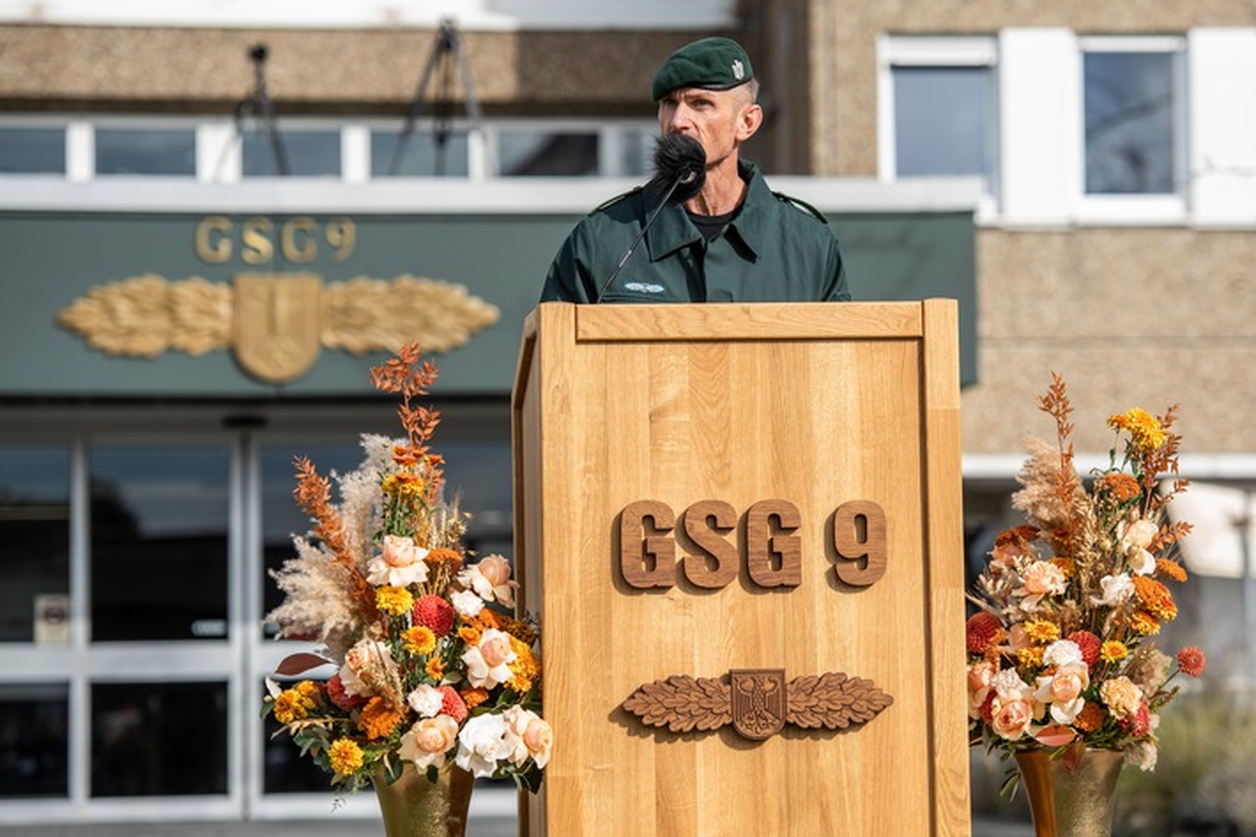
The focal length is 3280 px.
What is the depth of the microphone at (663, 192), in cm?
594.6
